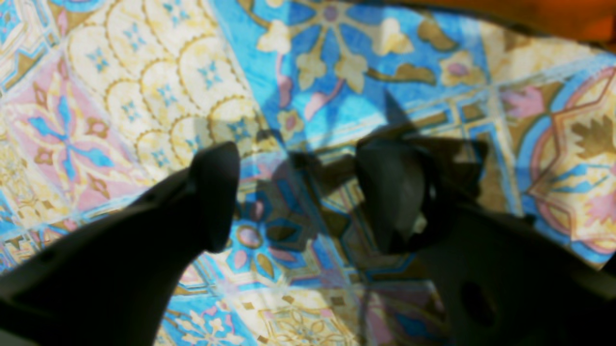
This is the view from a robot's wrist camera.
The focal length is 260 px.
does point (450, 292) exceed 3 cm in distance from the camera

yes

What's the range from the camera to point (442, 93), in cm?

Roughly 10.5 cm from the viewpoint.

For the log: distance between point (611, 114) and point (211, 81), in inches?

About 6.5 in apart.

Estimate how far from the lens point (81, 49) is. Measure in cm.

It's 13.8 cm away.

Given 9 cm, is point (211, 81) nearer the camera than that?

no

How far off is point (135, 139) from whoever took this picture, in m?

Its depth is about 0.154 m.

